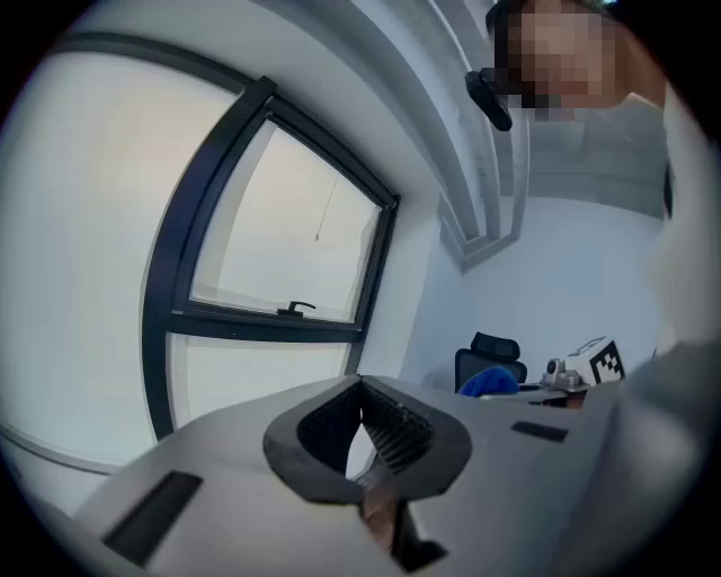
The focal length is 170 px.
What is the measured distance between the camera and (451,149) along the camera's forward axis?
727 mm

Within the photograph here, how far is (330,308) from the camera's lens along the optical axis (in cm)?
85.9

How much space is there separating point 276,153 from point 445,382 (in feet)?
6.89

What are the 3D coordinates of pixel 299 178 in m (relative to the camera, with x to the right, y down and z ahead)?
(-0.256, -0.468, 0.619)

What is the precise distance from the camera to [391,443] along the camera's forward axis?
73 millimetres

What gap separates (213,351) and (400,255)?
0.96 m

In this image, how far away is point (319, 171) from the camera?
0.68m

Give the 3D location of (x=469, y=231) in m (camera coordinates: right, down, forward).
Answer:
(1.126, -0.599, 1.529)

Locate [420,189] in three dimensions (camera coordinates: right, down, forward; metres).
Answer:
(0.361, -0.593, 0.894)

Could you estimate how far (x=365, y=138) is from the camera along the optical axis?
633 millimetres

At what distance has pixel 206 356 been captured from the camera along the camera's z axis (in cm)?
45.2

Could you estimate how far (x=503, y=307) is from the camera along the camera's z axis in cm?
131.3

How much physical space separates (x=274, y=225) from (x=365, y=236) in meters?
0.52

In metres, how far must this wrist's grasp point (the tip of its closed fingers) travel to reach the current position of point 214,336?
0.57

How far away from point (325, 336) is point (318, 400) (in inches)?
28.70

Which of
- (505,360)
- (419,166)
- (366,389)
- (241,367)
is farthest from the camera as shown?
(505,360)

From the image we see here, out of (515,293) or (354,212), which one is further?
(515,293)

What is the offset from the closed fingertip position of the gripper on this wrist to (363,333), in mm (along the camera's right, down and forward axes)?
(11, 192, 828)

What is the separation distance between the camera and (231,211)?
0.47m

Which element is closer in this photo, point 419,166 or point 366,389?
point 366,389

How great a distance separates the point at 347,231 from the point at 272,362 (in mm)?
723

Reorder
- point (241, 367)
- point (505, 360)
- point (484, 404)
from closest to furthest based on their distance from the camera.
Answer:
point (484, 404)
point (241, 367)
point (505, 360)

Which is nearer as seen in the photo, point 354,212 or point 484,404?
point 484,404

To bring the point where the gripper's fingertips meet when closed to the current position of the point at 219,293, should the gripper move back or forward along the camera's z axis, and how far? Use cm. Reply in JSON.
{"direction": "forward", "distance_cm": 37.2}

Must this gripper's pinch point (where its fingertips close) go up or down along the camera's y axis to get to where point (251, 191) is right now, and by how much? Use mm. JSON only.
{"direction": "up", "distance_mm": 408}

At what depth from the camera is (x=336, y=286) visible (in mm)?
865

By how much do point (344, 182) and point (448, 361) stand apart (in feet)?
5.75
